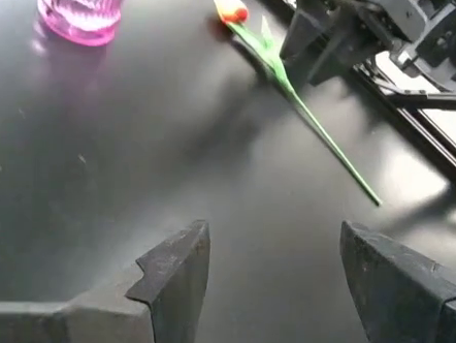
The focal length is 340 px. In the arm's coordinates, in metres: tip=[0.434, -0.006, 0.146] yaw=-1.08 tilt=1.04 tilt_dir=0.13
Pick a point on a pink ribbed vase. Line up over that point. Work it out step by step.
Pink ribbed vase: pixel (79, 12)
Going straight down, the gripper lands at: (149, 319)
Gap right in the picture ≈ -0.103 m
Gap up in the picture ≈ 0.214 m
Picture right, in the arm's axes = (cos(yaw), sin(yaw)) = (cos(-1.08), sin(-1.08)) = (0.471, -0.882)
Picture up, in the arm's axes = (-sin(yaw), cos(yaw)) = (0.882, 0.471)
Move = gap right × picture right + gap up × picture up = -0.103 × (0.471, -0.882) + 0.214 × (0.882, 0.471) = (0.140, 0.192) m
Target = tip + move = (0.434, -0.006) + (0.140, 0.192) = (0.574, 0.186) m
Length of the move = √(0.140² + 0.192²) = 0.238 m
Lined up to begin with (within 0.02 m)? 0.238 ≥ 0.02, so no
